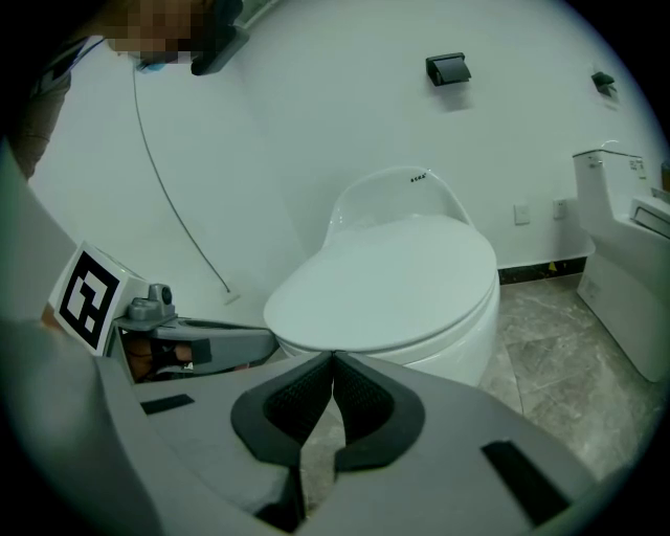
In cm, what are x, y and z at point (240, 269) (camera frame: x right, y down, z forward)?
(-47.4, -0.4, 72.3)

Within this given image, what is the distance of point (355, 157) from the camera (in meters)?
0.709

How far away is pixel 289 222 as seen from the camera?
40.15 inches

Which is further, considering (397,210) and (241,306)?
(241,306)

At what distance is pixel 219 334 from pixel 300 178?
101.4cm

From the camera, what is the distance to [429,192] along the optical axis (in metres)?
0.393

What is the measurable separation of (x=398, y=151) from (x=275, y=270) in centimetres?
90.5

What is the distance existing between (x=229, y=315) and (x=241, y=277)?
193 mm

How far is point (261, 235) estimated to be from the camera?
83.6 cm

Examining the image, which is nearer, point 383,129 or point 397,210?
point 397,210

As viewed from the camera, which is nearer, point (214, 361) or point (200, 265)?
point (214, 361)

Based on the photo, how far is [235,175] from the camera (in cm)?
70.1

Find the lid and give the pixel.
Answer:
(397, 282)

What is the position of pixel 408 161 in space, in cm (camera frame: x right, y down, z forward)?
(34.3, -50.6, 61.3)

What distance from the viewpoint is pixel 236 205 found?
712mm

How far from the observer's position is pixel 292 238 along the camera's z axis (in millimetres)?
1031

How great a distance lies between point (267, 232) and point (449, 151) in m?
1.021

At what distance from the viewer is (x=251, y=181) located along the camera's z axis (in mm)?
788
